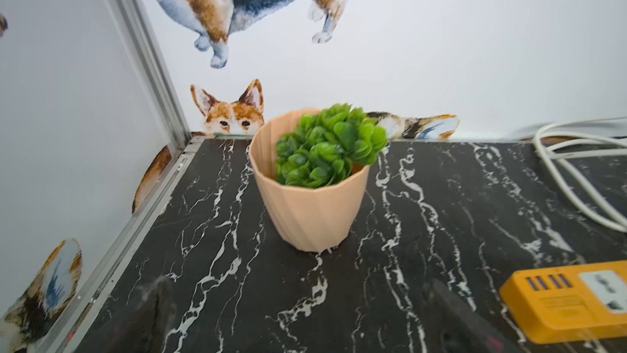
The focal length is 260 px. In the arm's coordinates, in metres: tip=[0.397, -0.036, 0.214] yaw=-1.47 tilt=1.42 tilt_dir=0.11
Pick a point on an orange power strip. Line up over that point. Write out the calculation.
Orange power strip: at (607, 300)
Spot straight below the gripper: below the picture
Gap right in the picture: about 0.266 m
Gap up in the picture: about 0.065 m
Picture right, in the arm's axes = (cos(yaw), sin(yaw)) = (cos(-1.47), sin(-1.47)) = (0.101, -0.995)
Picture up, in the arm's axes = (-sin(yaw), cos(yaw)) = (0.995, 0.101)
Move = gap right * picture right + gap up * picture up = 0.266 * (0.101, -0.995) + 0.065 * (0.995, 0.101) = (0.092, -0.258) m
Target = tip + move = (0.397, -0.036) + (0.092, -0.258) = (0.489, -0.294) m
Distance to move = sqrt(0.092^2 + (-0.258)^2) = 0.274 m
Lined up before moving (within 0.02 m)? 0.274 >= 0.02, so no
